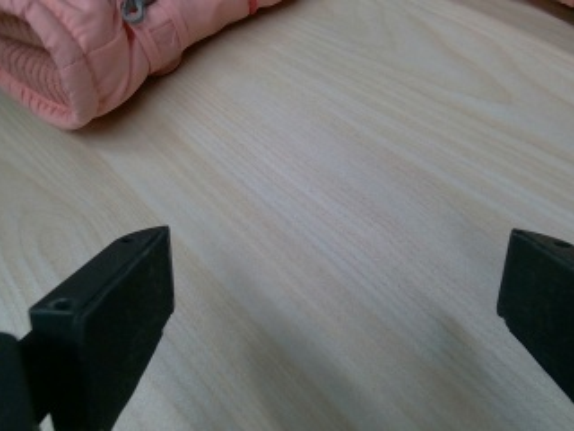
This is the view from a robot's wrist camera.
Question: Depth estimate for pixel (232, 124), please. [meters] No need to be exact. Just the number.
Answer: 0.17

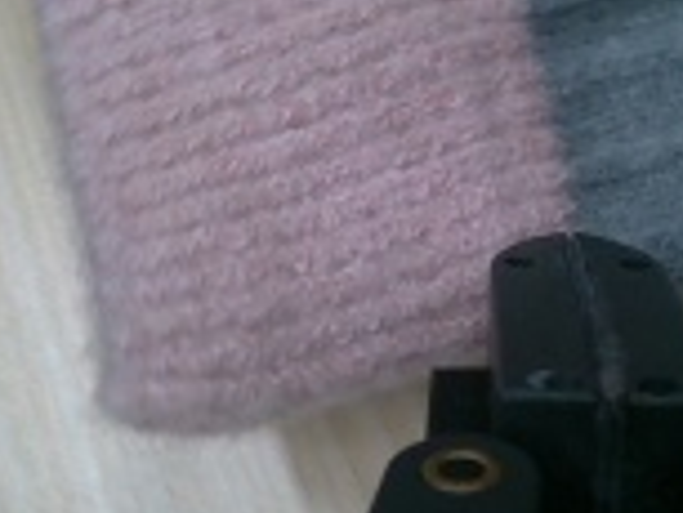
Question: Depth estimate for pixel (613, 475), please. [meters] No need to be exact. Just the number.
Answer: 0.07

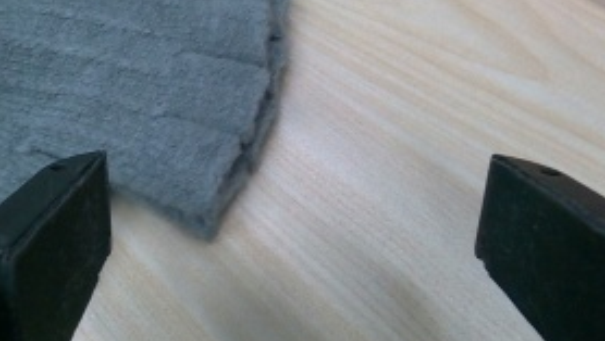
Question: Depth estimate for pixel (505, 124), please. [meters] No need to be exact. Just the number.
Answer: 0.15

